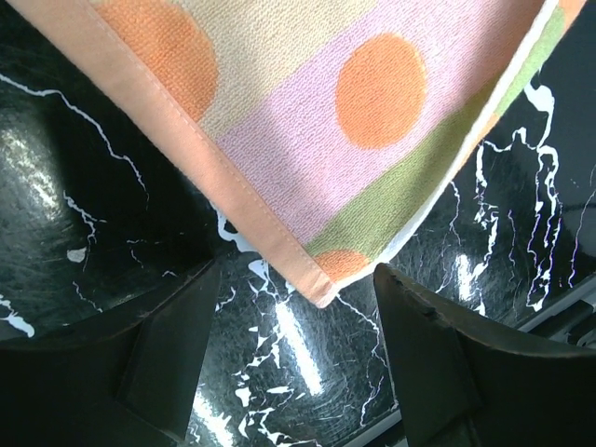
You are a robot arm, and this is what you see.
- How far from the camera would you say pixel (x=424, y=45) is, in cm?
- Pixel (x=424, y=45) sits about 14.1 centimetres away.
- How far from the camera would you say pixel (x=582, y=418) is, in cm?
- Pixel (x=582, y=418) sits about 4.7 centimetres away.
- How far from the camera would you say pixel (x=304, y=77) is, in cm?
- Pixel (x=304, y=77) sits about 12.7 centimetres away.
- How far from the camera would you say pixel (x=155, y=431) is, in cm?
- Pixel (x=155, y=431) sits about 8.9 centimetres away.
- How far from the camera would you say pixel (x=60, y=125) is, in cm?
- Pixel (x=60, y=125) sits about 11.1 centimetres away.
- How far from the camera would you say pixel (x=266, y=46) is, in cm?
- Pixel (x=266, y=46) sits about 11.7 centimetres away.
